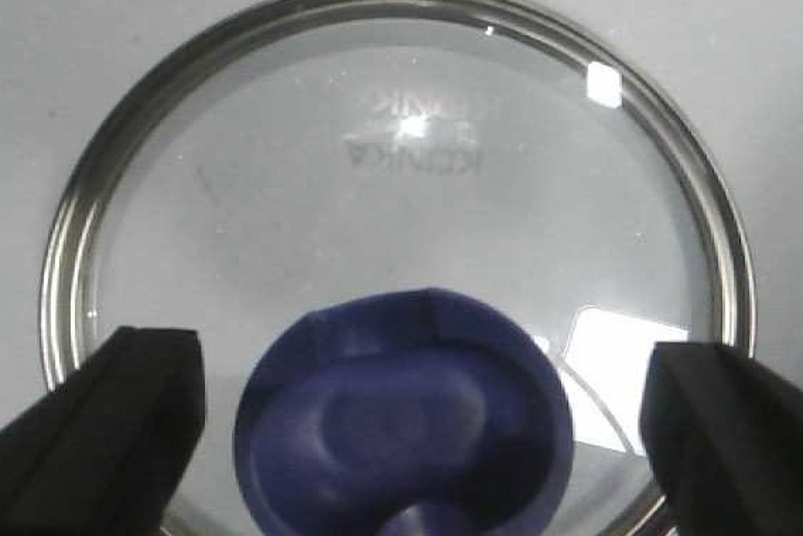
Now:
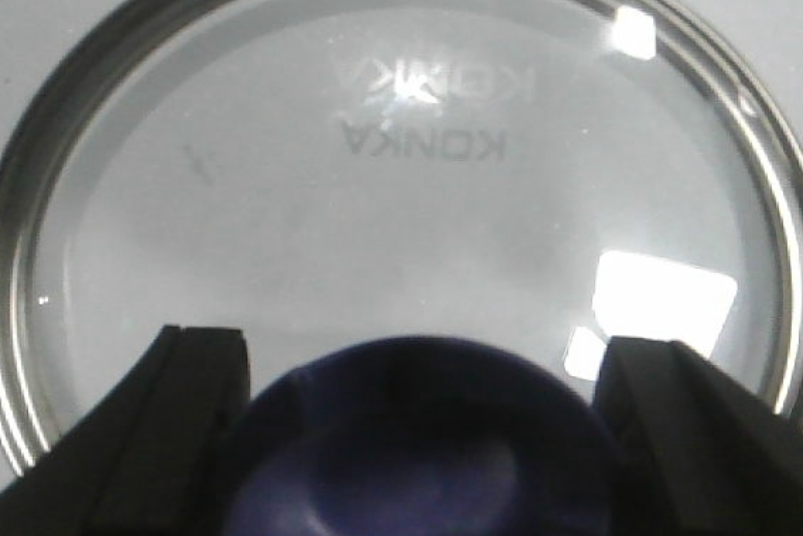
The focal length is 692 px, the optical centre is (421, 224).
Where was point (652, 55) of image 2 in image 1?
[602, 95]
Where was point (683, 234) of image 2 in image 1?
[632, 244]
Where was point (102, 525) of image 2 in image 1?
on the gripper
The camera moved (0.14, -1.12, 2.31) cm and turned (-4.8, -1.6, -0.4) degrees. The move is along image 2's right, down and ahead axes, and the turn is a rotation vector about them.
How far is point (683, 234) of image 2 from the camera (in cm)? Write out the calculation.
In image 1: (632, 244)
Lens distortion: small
Without the rotation = (632, 244) rotated by (4.8, 1.6, 0.4) degrees = (654, 187)
Parallax in y = 187 − 234 = -47 px
Pixels from centre = 187 − 224 = -37 px
Depth = (focal length × move down − pixels from centre × move ahead) / parallax = (692 × (-1.12) − (-37) × 2.31) / (-47) = (-775.04 − (-85.47)) / (-47) = -689.57 / (-47) = 14.7 cm
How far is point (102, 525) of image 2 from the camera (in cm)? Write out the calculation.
In image 1: it moves with the camera, so can't triangulate
Depth by eye ≈ 7.1 cm
